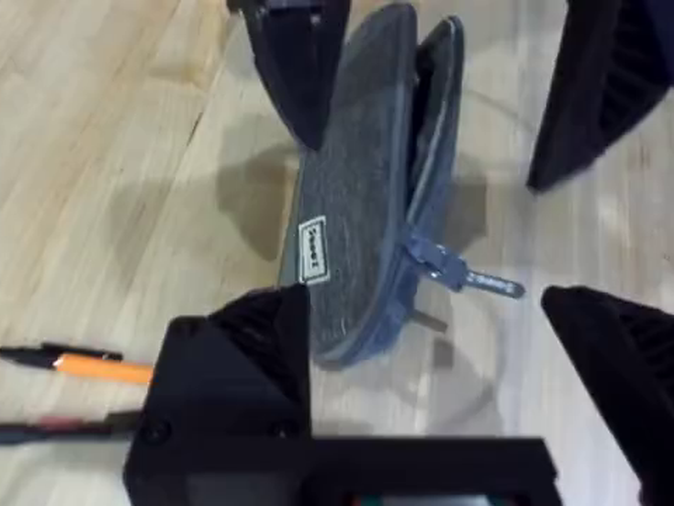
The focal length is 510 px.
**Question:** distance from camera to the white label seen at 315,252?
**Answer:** The camera is 10.7 inches from the white label seen at 315,252.

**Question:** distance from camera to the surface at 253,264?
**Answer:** The camera is 12.6 inches from the surface at 253,264.

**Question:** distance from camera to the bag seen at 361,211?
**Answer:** The camera is 9.8 inches from the bag seen at 361,211.

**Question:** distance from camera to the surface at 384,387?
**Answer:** The camera is 12.0 inches from the surface at 384,387.

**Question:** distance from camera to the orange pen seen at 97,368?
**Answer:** The camera is 10.7 inches from the orange pen seen at 97,368.

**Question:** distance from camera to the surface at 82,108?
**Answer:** The camera is 13.4 inches from the surface at 82,108.

